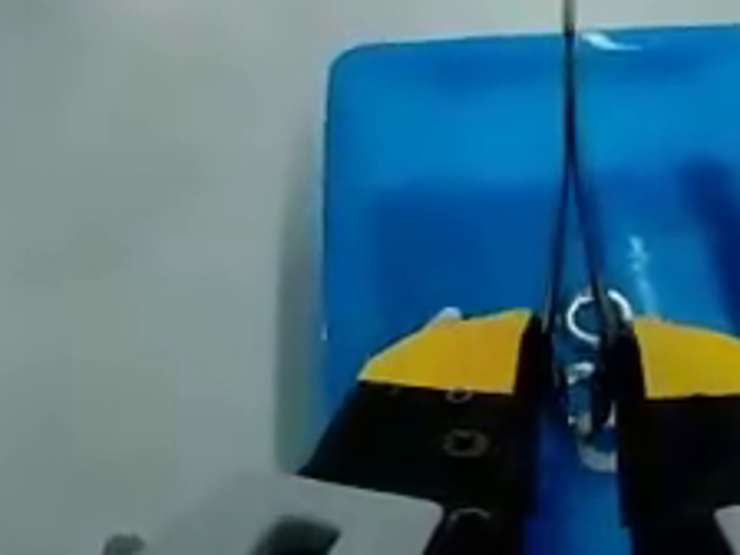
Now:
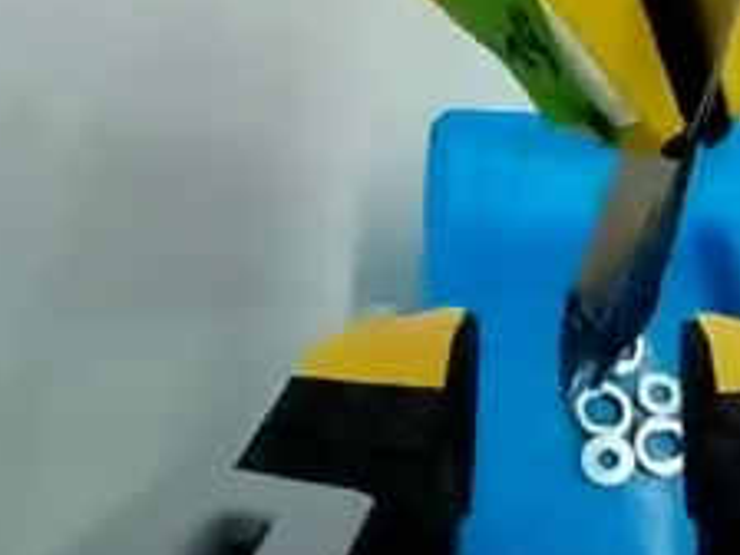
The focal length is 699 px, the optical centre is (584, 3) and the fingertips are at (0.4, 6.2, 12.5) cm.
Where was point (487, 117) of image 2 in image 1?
[400, 49]
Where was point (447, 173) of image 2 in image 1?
[359, 117]
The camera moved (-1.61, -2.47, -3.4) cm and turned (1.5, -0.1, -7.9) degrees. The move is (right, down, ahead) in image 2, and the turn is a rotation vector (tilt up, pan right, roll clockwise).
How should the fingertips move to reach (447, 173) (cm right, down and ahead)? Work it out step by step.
Match in image 1: (359, 117)
Lens distortion: small
Without the rotation = (359, 117) rotated by (-1.5, 0.1, 7.9) degrees = (345, 104)
Parallax in x = 345 - 447 = -102 px
Pixels from centre = 345 - 584 = -239 px
Depth = (focal length · move right - pixels from centre · move ahead) / parallax = (699 · (-1.61) - (-239) · (-3.4)) / (-102) = (-1125.39 - 812.6) / (-102) = -1937.99 / (-102) = 19.0 cm
Right of the camera ≈ -3.9 cm
Down from the camera ≈ 4.8 cm
From the fingertips = (right, down, depth) - fingertips = (-3.9, 4.8, 19.0) - (0.4, 6.2, 12.5) = (-4.3, -1.4, 6.5) cm
Between the fingers? no
